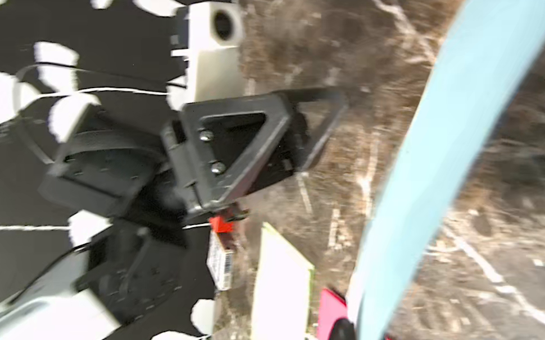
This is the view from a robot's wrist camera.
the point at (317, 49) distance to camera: 415 millimetres
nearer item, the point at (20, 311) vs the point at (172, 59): the point at (20, 311)
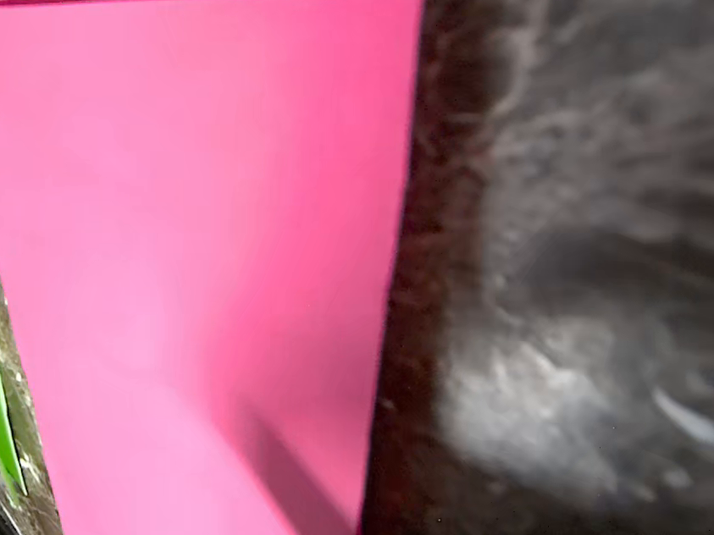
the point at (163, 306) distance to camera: 111 millimetres
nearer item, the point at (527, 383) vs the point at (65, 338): the point at (527, 383)
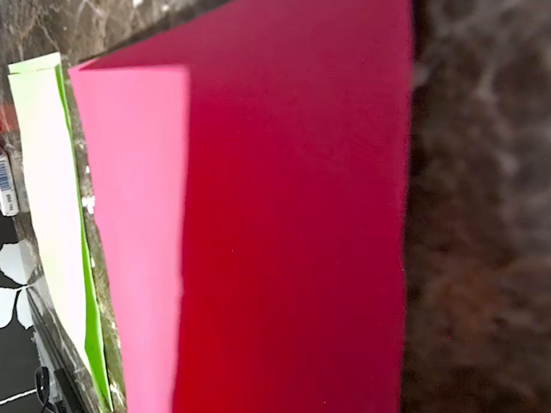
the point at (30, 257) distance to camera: 422 millimetres
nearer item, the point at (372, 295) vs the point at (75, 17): the point at (372, 295)
